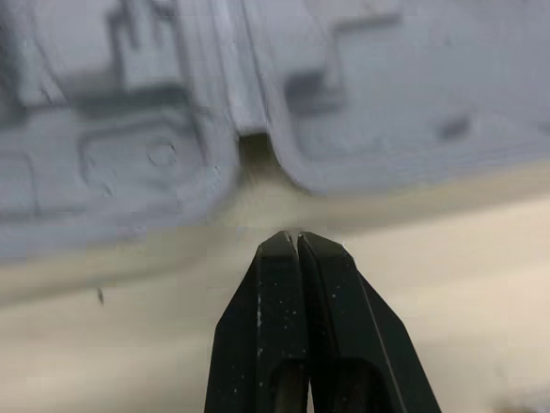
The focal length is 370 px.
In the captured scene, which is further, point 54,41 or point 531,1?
point 531,1

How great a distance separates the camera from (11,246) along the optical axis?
8.1cm

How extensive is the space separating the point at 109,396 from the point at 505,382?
4.36 inches

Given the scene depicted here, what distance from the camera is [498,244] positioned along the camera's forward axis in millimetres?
110

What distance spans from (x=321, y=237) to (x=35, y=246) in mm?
67

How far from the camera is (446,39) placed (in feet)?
0.351

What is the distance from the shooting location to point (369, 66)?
10.4 centimetres

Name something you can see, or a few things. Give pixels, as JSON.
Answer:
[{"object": "hinge notch", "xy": [253, 146]}]

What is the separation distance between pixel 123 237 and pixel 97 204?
0.012 m

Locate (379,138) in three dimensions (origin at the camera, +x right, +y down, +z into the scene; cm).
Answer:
(2.9, -1.9, 10.1)

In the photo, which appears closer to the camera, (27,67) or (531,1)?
(27,67)

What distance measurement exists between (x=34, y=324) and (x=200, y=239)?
0.049 metres

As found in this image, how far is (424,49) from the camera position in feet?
0.349

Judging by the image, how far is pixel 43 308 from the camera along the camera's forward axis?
94 mm

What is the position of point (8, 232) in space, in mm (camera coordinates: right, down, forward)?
(-60, 6, 81)

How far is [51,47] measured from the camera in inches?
3.49

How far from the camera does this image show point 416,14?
107 mm
